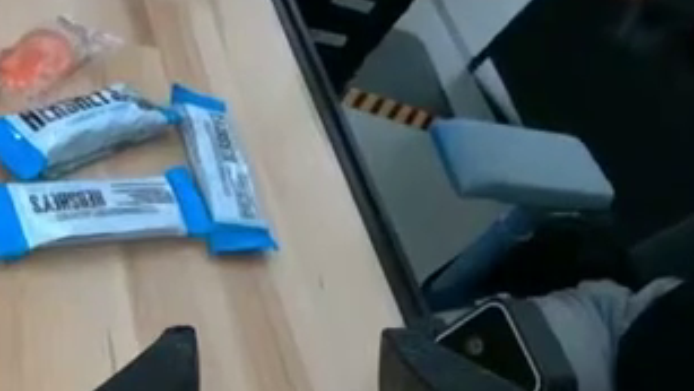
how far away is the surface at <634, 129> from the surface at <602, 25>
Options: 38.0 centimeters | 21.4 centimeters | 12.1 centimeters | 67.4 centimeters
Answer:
38.0 centimeters
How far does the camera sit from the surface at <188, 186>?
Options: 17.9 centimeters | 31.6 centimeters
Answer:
31.6 centimeters
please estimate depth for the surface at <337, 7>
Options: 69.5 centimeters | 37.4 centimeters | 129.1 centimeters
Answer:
69.5 centimeters
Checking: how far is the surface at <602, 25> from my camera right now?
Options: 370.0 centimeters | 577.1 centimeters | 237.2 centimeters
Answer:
237.2 centimeters
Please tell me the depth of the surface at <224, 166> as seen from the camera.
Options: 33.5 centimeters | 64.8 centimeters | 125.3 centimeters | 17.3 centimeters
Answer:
33.5 centimeters
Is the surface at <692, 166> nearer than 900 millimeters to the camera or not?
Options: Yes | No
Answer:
No
